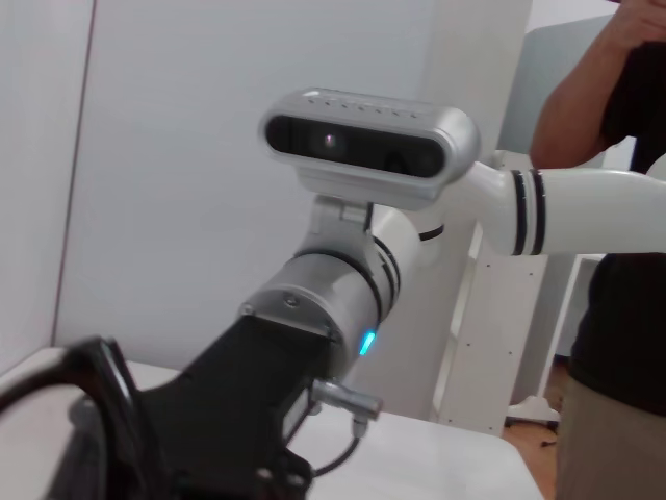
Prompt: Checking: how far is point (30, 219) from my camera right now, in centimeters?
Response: About 67.3 cm.

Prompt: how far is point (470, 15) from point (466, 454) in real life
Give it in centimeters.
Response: Roughly 118.0 cm.

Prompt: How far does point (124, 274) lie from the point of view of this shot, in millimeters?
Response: 778 mm or so.

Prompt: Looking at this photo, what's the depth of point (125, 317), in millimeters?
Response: Depth: 789 mm.

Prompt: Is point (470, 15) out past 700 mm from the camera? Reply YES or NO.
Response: YES

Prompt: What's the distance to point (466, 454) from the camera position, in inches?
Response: Close to 28.4 in.

